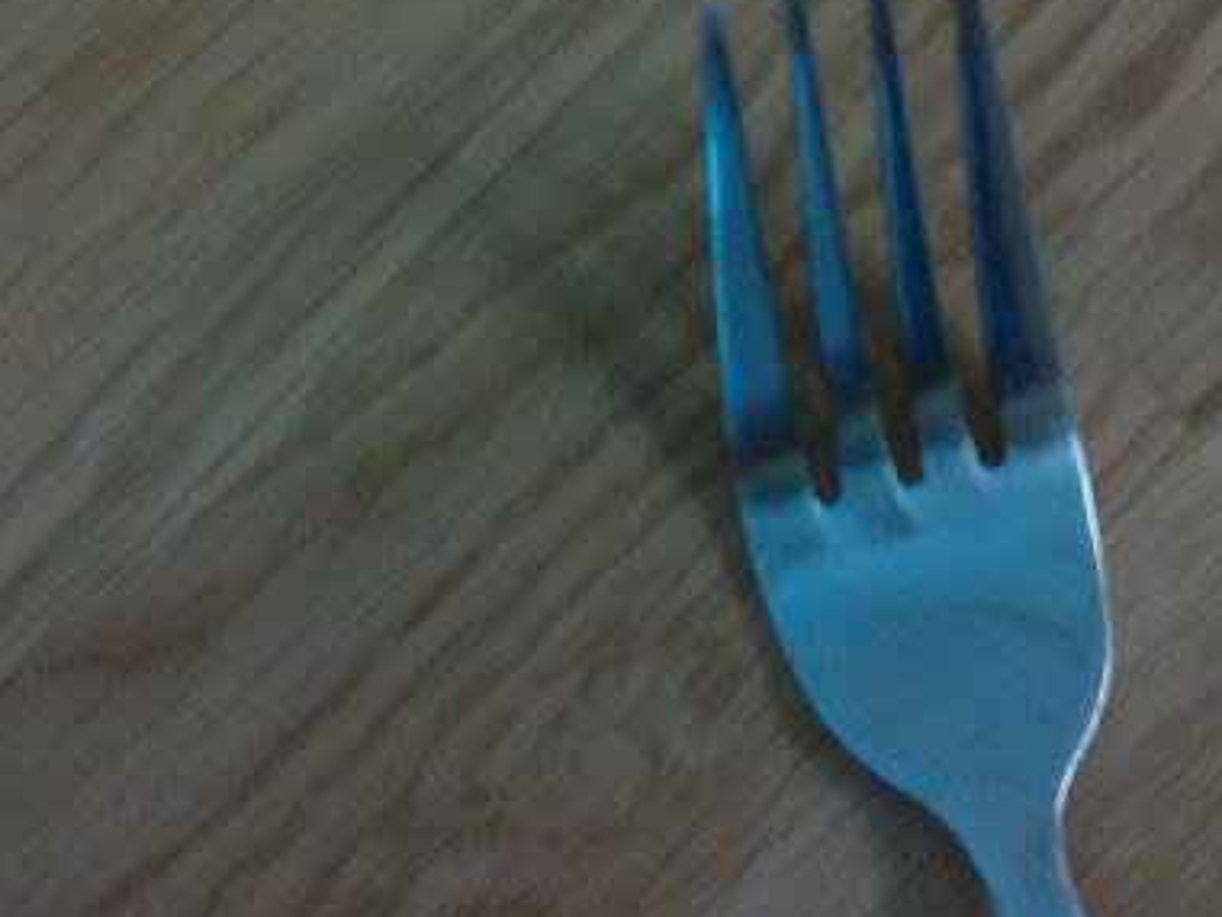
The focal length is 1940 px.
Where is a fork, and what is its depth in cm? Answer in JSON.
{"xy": [937, 603], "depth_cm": 15.1}
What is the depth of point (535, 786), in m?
0.151
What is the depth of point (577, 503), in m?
0.156
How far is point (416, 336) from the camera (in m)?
0.159
